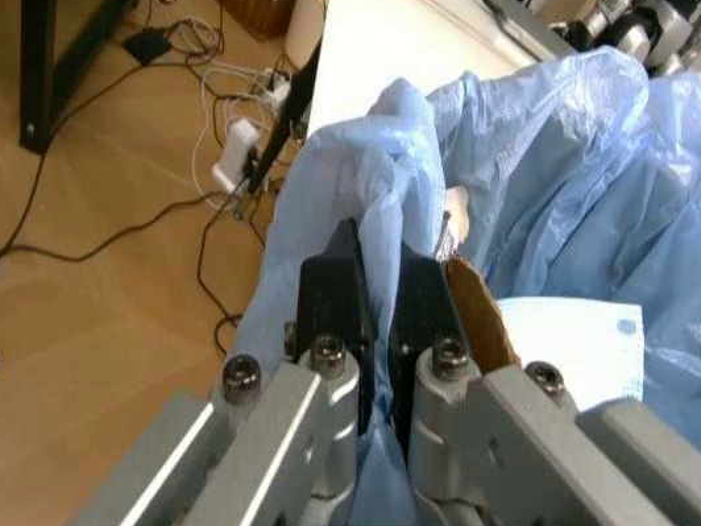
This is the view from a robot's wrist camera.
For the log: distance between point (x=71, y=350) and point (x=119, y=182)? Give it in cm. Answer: 39.4 centimetres.
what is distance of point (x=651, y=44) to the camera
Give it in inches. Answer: 45.3 inches.
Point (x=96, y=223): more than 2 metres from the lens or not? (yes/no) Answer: No.
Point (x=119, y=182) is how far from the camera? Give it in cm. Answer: 111.4 centimetres.
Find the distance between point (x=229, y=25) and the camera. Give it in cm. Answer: 176.8 centimetres.
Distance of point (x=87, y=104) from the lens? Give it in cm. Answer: 118.1 centimetres.
